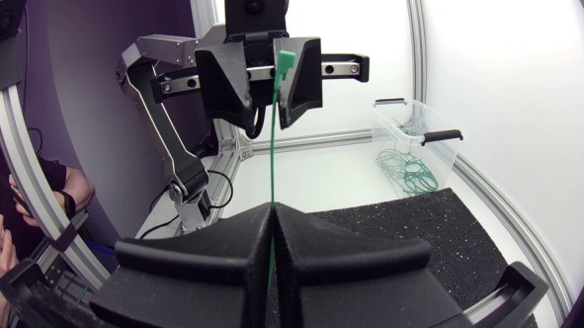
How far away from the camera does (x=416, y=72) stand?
681 mm

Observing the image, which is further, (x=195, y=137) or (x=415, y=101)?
(x=195, y=137)

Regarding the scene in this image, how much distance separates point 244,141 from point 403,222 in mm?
594

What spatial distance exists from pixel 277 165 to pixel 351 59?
58.9 centimetres

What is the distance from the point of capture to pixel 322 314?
0.036 metres

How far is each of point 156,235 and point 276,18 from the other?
21.43 inches

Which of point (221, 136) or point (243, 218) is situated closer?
point (243, 218)

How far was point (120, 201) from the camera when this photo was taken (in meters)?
1.248

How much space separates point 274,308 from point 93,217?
1.590 metres

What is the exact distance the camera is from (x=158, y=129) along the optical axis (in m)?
0.370

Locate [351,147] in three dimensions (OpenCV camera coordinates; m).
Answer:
(0.211, -0.056, 0.778)

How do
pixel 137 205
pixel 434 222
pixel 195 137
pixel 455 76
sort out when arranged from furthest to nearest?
pixel 195 137
pixel 137 205
pixel 455 76
pixel 434 222

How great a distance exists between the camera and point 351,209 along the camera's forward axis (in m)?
0.485

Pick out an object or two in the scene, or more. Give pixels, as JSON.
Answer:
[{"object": "transparent bin", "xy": [418, 140]}, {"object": "strap", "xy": [286, 59]}]

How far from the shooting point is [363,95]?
75.6cm

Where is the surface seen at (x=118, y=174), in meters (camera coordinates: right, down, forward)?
(-1.232, 0.100, 1.253)

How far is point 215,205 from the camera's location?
509mm

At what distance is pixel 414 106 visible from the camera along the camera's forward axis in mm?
623
